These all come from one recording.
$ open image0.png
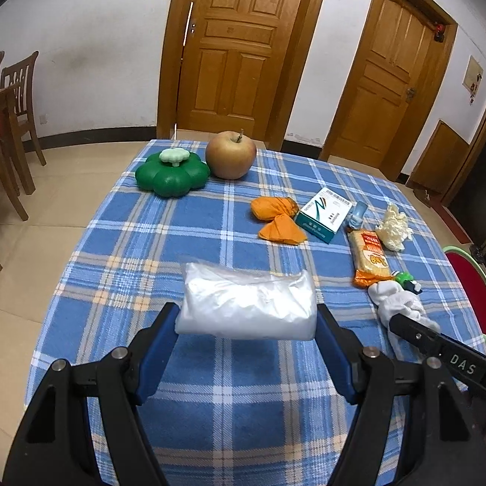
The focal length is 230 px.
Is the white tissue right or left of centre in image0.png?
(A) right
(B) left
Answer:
A
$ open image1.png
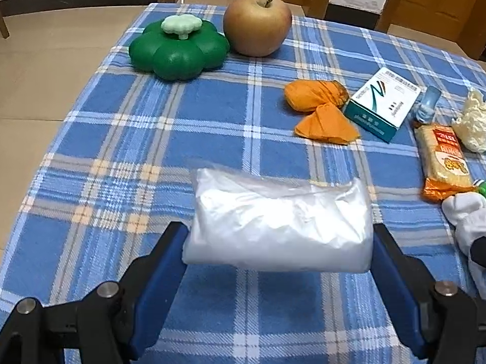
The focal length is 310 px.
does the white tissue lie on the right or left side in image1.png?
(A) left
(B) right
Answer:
B
